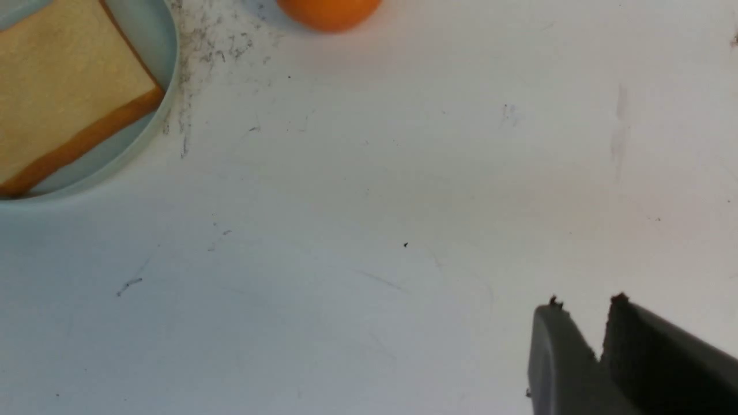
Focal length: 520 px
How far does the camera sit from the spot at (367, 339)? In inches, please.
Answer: Approx. 11.4 in
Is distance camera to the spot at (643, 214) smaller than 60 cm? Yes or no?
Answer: Yes
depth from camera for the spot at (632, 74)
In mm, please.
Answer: Approx. 330 mm
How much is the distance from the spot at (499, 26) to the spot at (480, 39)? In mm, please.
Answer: Approx. 16 mm
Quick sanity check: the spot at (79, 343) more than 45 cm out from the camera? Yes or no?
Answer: No
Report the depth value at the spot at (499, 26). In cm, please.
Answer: Approx. 35.3 cm
